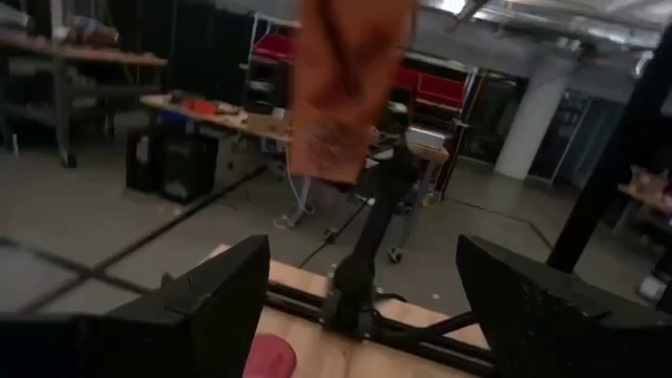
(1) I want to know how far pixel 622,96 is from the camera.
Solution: Roughly 504.3 centimeters
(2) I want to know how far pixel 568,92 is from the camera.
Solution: Roughly 523.9 centimeters
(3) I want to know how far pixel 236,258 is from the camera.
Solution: Roughly 8.4 centimeters
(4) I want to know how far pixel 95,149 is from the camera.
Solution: Roughly 348.2 centimeters
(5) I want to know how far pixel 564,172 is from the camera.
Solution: Roughly 573.3 centimeters
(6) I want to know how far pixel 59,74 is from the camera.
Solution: Roughly 294.4 centimeters
